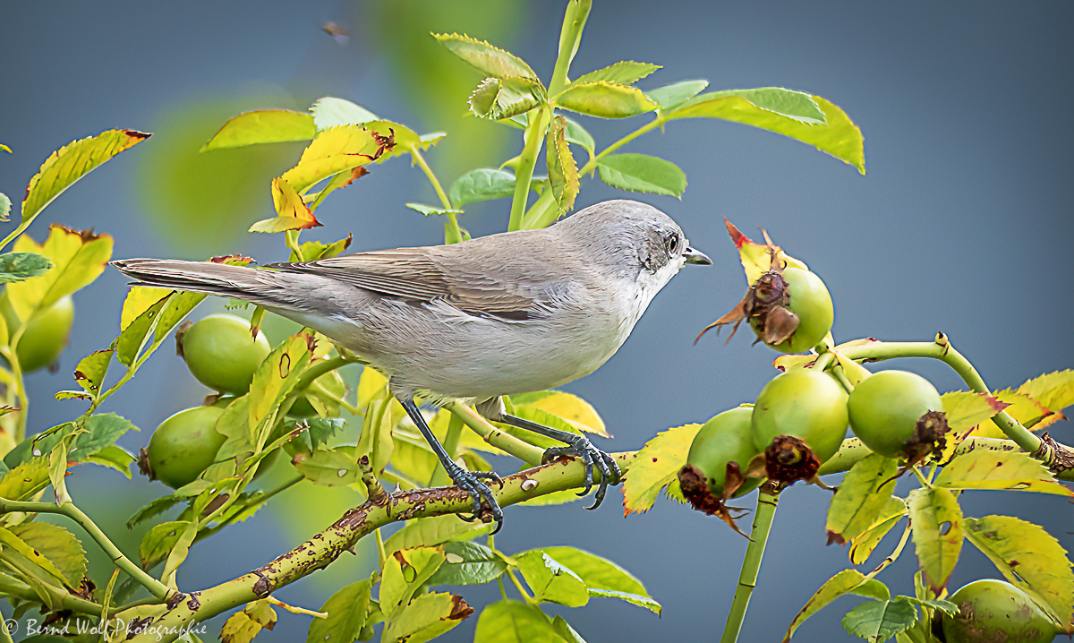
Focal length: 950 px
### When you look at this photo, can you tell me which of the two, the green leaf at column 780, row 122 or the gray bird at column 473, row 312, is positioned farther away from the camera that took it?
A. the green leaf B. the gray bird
B. the gray bird

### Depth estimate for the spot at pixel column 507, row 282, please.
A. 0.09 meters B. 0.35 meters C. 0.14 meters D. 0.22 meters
D. 0.22 meters

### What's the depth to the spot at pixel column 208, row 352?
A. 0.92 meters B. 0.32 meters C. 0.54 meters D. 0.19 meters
D. 0.19 meters

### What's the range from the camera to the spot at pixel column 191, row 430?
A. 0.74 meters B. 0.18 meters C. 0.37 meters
B. 0.18 meters

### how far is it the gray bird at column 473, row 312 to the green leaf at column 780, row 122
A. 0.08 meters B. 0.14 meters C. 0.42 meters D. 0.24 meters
A. 0.08 meters

